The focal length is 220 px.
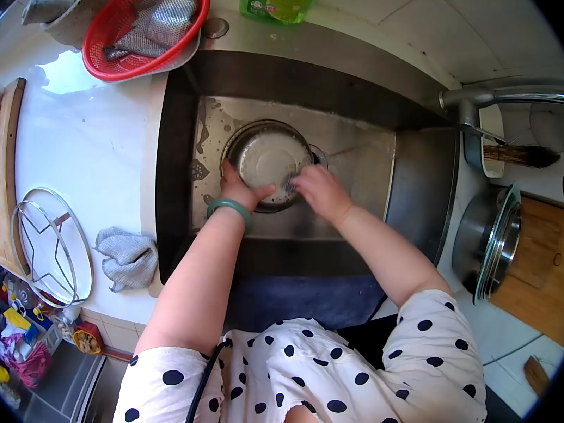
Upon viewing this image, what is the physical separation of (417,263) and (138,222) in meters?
0.384

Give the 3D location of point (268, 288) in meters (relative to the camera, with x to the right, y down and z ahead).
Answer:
(-0.019, 0.113, 0.306)

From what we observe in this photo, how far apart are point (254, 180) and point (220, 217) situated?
0.396 ft

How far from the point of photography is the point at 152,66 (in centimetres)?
15.5

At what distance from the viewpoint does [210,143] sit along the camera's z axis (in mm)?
440

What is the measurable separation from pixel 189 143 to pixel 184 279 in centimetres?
30.8

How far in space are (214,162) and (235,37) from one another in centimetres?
27.4

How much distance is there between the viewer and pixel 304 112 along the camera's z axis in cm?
46.1

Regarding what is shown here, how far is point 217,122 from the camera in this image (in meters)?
0.432

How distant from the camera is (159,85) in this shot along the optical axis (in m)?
0.205

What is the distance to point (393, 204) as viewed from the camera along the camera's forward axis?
548 mm

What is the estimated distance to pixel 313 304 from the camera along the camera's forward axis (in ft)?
1.072

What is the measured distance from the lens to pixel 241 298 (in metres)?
0.294

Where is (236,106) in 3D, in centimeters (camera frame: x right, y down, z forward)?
(-9.7, -23.0, 42.8)

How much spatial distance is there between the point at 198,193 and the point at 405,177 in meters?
0.526

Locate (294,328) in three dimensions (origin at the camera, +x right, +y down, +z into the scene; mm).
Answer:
(20, 169, 281)

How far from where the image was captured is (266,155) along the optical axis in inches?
15.12
